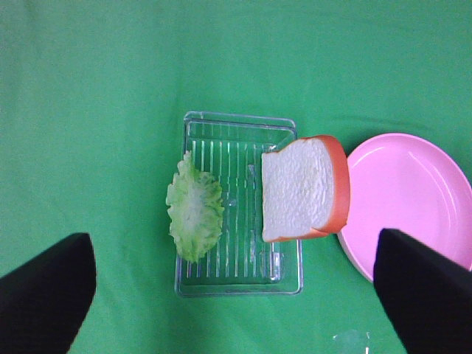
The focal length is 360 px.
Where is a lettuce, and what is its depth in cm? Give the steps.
Position in the image: (194, 200)
Opposite edges: (188, 151), (200, 257)
Apparent size = √((200 - 188)² + (257 - 151)²) = 107 px
Actual size ≈ 11.6 cm
Distance from the camera = focal length × actual size / apparent size = 360 × 11.6 / 107 = 39.0 cm
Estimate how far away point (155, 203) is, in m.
0.42
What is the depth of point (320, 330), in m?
0.43
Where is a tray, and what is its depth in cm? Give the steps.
Position in the image: (226, 144)
Opposite edges: (238, 115), (238, 293)
Apparent size = 293 - 115 = 178 px
Actual size ≈ 20.8 cm
Distance from the camera = focal length × actual size / apparent size = 360 × 20.8 / 178 = 42.1 cm
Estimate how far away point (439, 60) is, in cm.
57.5
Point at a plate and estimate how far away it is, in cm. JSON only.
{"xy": [408, 187], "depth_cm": 50.0}
